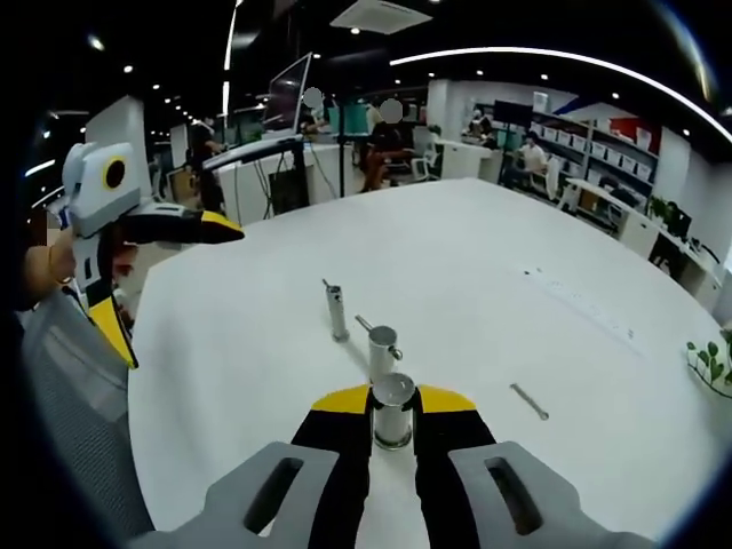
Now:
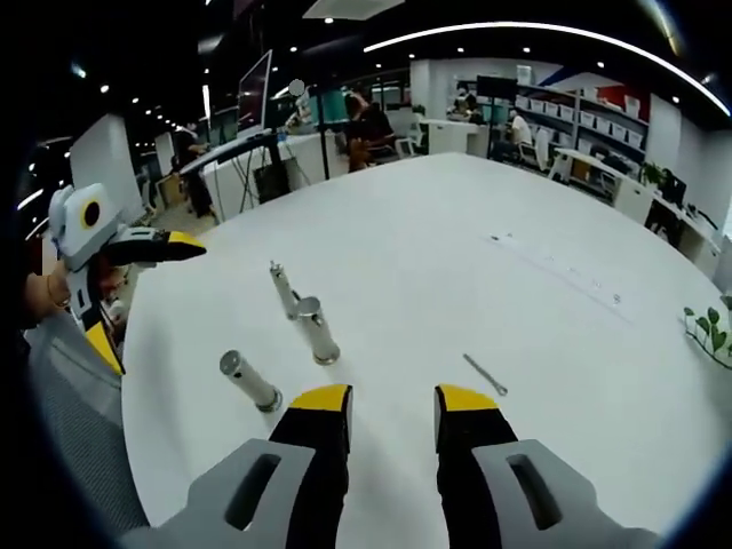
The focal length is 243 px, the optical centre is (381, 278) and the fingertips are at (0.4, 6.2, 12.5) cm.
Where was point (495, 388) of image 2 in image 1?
[538, 413]
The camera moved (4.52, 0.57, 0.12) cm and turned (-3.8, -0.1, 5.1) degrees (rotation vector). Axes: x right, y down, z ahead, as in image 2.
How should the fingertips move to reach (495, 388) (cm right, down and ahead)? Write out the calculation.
In image 1: (538, 413)
Lens distortion: too large to triangulate
Depth by eye ≈ 17.3 cm
Right of the camera ≈ 9.6 cm
Down from the camera ≈ 9.2 cm
Offset = (right, down, depth) - fingertips = (9.6, 9.2, 17.3) - (0.4, 6.2, 12.5) = (9.2, 3.0, 4.8) cm
Between the fingers? no
